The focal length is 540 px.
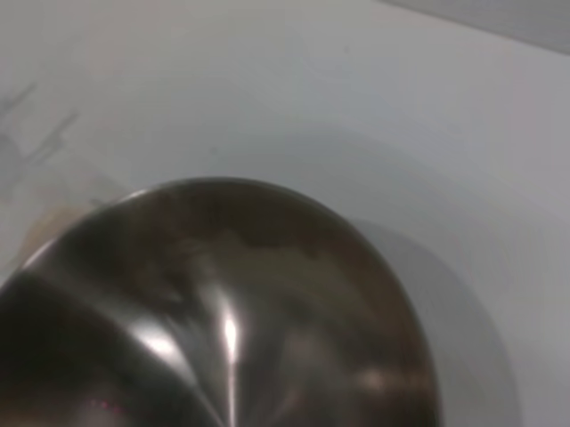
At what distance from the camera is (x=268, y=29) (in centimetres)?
43.4

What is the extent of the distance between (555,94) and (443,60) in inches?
2.98

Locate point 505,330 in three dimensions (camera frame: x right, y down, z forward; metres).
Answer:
(0.107, 0.058, 0.271)

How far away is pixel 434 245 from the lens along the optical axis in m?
0.304

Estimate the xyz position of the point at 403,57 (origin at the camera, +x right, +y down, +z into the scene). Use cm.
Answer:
(7.9, -11.0, 38.0)

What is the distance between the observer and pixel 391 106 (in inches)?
14.22

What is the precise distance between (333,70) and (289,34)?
0.059 metres

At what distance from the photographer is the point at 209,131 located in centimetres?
39.5

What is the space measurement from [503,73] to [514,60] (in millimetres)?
13

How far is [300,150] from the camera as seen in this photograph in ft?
1.189

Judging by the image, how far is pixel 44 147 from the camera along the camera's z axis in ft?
1.428

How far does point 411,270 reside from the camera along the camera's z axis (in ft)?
0.983

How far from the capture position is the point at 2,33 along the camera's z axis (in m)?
0.538

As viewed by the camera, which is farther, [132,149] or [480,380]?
[132,149]

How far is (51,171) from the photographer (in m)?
0.419

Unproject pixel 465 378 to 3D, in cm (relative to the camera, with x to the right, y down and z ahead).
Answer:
(8.5, 8.0, 26.5)

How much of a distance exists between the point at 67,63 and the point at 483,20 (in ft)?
1.146

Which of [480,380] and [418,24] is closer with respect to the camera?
[480,380]

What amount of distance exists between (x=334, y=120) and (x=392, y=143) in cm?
4.6

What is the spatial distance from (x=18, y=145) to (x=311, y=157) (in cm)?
25.2

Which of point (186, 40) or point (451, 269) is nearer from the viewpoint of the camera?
point (451, 269)
